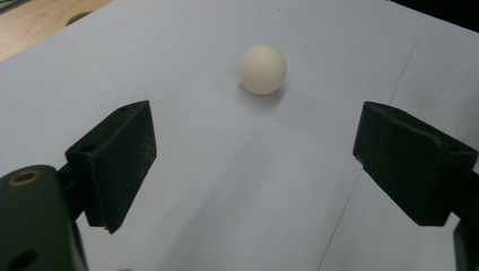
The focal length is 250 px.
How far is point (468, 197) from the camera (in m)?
0.07
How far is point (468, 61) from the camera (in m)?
0.26
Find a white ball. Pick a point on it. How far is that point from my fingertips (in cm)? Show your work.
Where the fingertips would meet: pixel (250, 124), depth ≈ 10.8 cm
White ball: pixel (261, 72), depth ≈ 18.6 cm
Forward = object depth − fingertip depth = 18.6 − 10.8 = 7.8 cm
Right of the fingertips ≈ 1.2 cm
Down from the fingertips ≈ -4.3 cm
Total distance = √(forward² + right² + down²) = √(7.8² + 1.2² + (-4.3)²) = 9.0 cm
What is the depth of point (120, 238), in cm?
14.7
